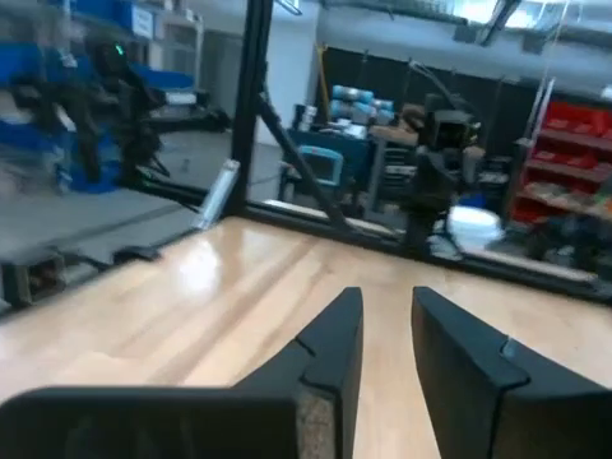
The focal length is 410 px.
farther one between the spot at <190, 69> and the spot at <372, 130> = spot at <190, 69>
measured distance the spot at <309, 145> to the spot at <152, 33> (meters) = 1.68
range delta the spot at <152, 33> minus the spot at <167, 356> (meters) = 2.90
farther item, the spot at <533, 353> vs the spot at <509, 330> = spot at <509, 330>
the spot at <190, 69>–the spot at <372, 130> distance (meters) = 1.88
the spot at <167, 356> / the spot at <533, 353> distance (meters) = 0.39
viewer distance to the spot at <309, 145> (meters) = 2.64
